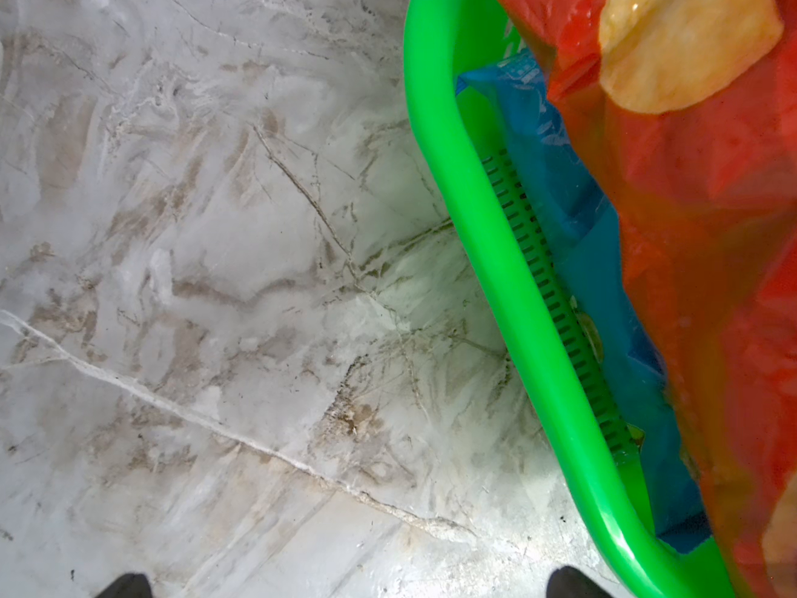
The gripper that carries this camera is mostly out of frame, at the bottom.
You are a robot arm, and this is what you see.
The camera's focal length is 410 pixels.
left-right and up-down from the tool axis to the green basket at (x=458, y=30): right by 4cm, up by 12cm
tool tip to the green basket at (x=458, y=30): 17cm
